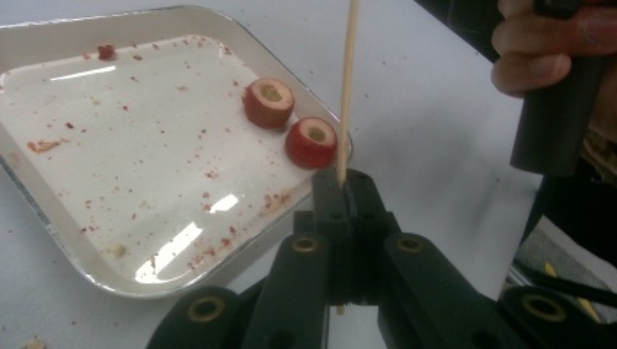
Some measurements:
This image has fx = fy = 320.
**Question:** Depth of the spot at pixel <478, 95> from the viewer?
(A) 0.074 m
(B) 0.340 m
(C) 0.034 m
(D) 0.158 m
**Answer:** B

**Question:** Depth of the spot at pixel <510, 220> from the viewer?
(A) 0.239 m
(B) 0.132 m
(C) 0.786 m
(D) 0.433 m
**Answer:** A

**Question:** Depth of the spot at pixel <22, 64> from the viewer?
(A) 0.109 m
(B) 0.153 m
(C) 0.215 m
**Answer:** B

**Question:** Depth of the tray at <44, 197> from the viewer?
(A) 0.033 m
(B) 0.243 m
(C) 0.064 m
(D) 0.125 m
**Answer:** D

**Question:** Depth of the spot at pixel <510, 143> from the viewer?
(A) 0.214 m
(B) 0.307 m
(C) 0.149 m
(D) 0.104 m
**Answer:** B

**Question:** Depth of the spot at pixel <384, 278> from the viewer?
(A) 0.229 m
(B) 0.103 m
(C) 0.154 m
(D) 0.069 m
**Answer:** D

